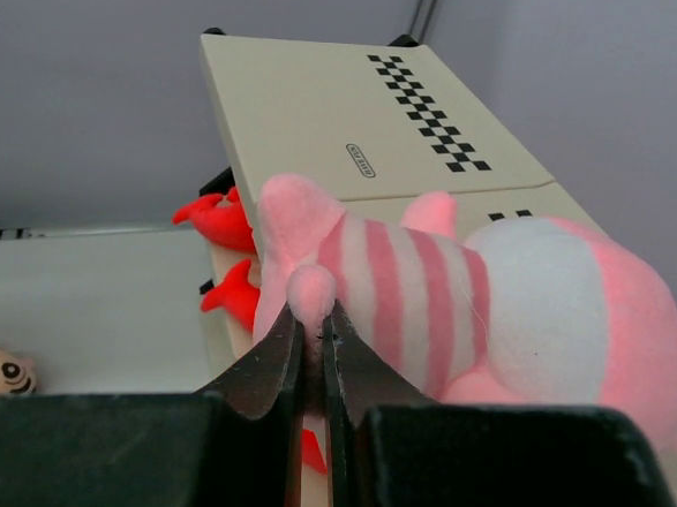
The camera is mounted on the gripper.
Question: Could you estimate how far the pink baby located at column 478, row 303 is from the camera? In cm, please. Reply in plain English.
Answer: The pink baby located at column 478, row 303 lies at roughly 17.6 cm from the camera.

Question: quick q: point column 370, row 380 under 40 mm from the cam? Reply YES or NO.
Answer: NO.

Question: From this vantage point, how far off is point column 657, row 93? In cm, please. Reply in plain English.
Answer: Point column 657, row 93 sits 41.0 cm from the camera.

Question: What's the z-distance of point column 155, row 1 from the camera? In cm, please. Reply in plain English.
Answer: From the viewpoint of this photo, point column 155, row 1 is 59.5 cm away.

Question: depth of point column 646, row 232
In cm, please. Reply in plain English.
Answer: In camera coordinates, point column 646, row 232 has a depth of 43.0 cm.

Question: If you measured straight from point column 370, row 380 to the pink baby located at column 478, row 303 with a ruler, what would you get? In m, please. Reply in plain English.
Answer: Straight-line distance, point column 370, row 380 to the pink baby located at column 478, row 303: 0.104 m.

